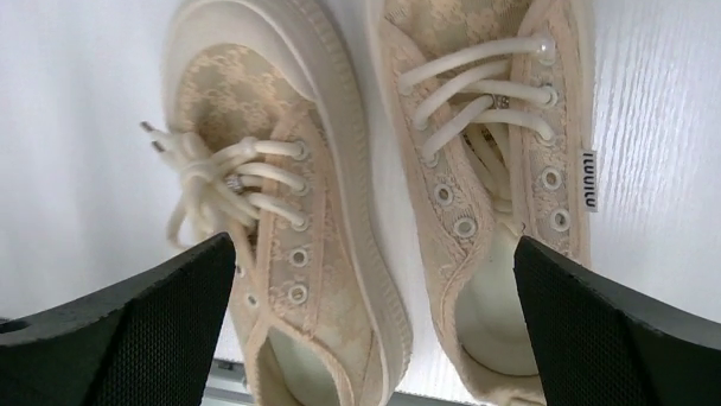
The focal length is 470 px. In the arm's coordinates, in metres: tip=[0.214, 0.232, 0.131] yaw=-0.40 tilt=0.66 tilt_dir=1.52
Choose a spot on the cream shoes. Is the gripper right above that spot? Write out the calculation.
Cream shoes: pixel (474, 121)
Where the gripper would land: (430, 173)
Gap right in the image ≈ 0.027 m
Gap up in the image ≈ 0.035 m
Image right, in the arm's axes = (cos(yaw), sin(yaw)) = (cos(-0.40), sin(-0.40)) = (0.921, -0.389)
Image up, in the arm's axes = (-sin(yaw), cos(yaw)) = (0.389, 0.921)
Move = gap right × image right + gap up × image up = 0.027 × (0.921, -0.389) + 0.035 × (0.389, 0.921) = (0.038, 0.022) m
Target = tip + move = (0.214, 0.232) + (0.038, 0.022) = (0.252, 0.254) m
Distance to move = √(0.038² + 0.022²) = 0.044 m
Lined up (within 0.02 m)? 0.044 ≥ 0.02, so no
